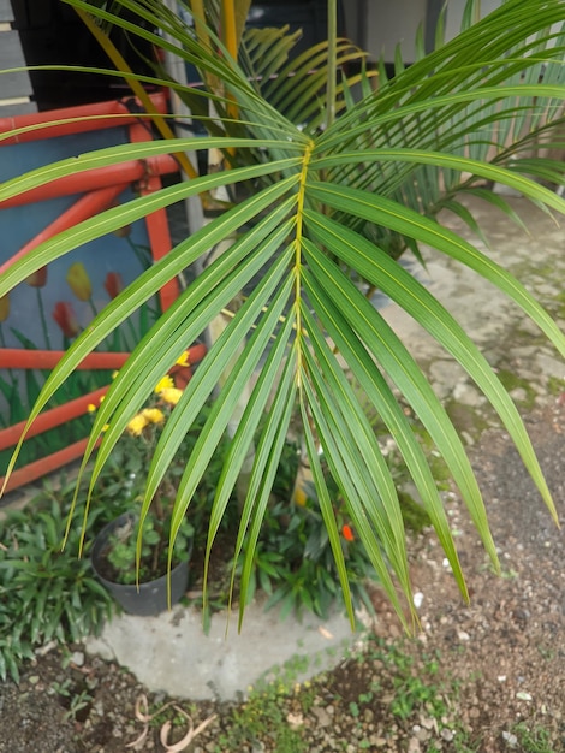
The difference in camera distance, the potted plant seen at 150,540 minus pixel 183,326, is 0.66 meters.
Seen from the camera, the concrete slab seen at 220,652 lies at a depth of 1.50 meters.
Pixel 30,153 has a depth from the camera of 1.56 meters.
In this image, the depth of the black plastic pot seen at 146,591 is roughly 1.49 meters.
In camera coordinates, pixel 275,616 has a depth of 1.55 meters.
The scene depth at pixel 4,374 is 1.70 meters.
The actual distance between pixel 275,616 and the black plastic pot seen at 146,591 is close to 0.28 meters.
